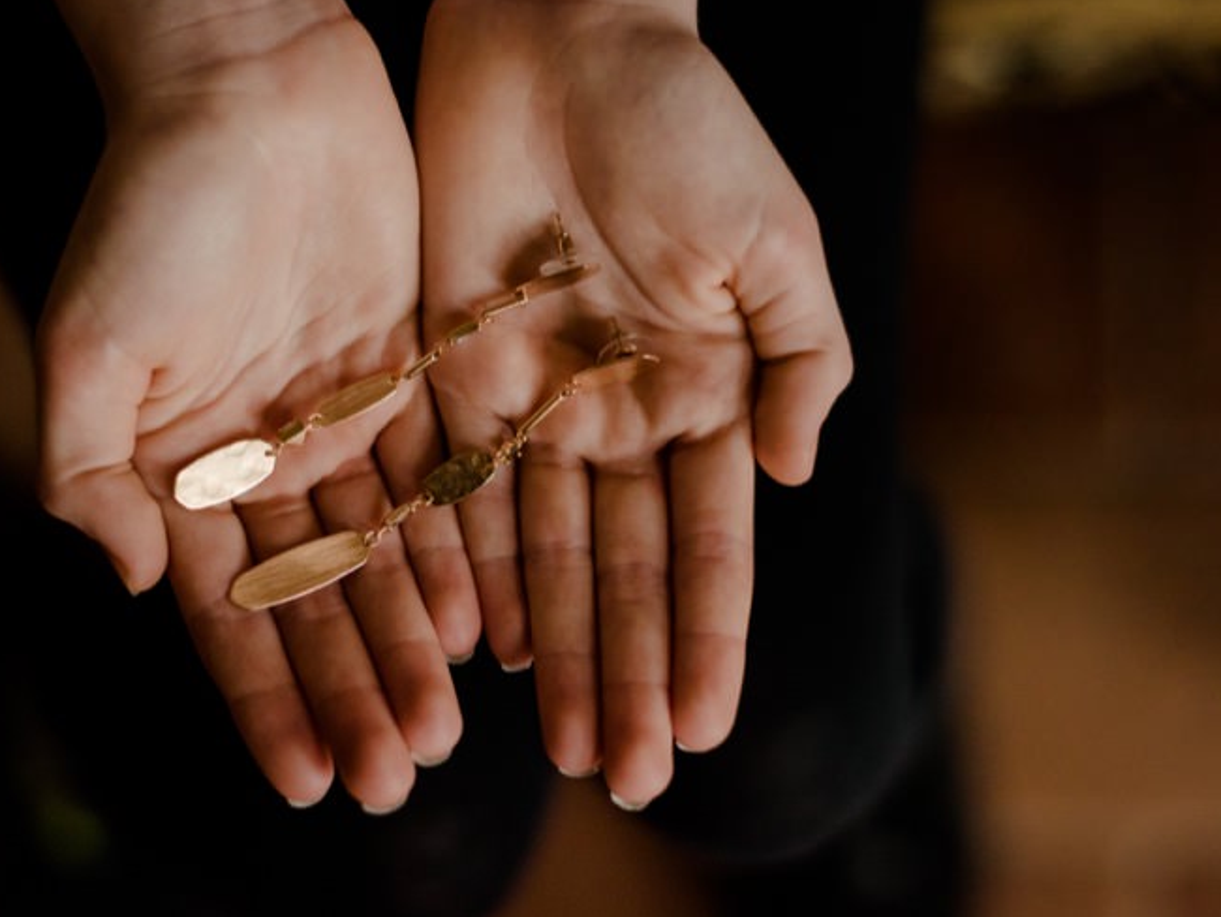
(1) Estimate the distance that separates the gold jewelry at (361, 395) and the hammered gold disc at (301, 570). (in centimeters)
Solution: about 4.1 cm
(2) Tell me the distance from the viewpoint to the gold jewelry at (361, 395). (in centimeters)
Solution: about 51.0 cm
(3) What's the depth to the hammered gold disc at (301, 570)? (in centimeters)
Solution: about 49.9 cm
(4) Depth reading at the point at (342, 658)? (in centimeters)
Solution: about 49.5 cm
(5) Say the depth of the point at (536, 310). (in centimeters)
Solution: about 52.6 cm
